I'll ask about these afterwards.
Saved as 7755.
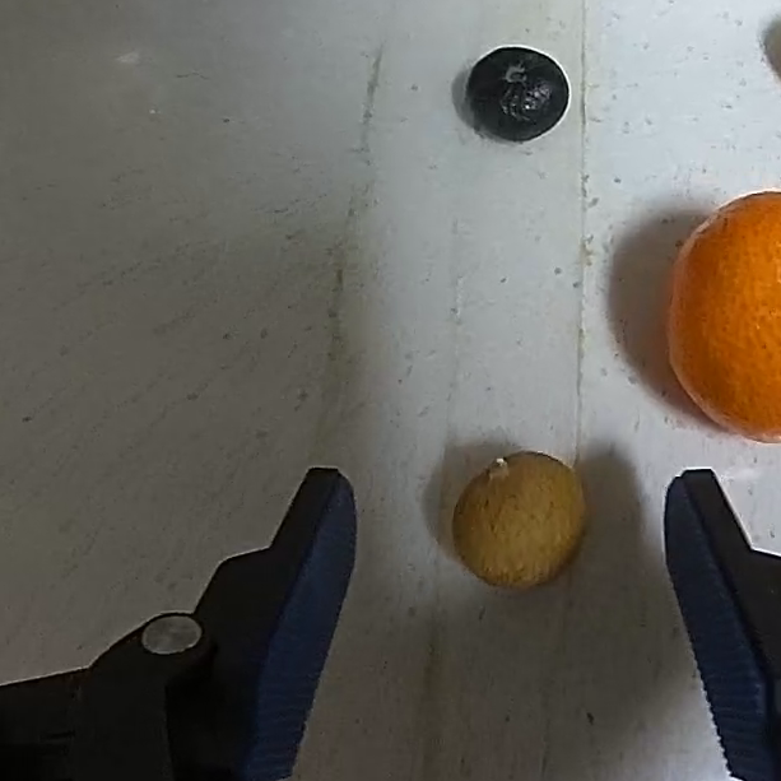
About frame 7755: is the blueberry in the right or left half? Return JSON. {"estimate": "right"}
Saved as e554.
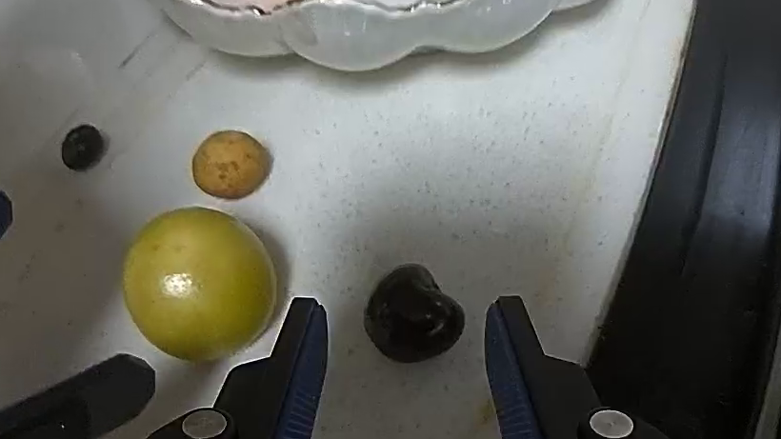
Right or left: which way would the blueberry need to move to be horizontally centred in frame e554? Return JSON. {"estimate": "right"}
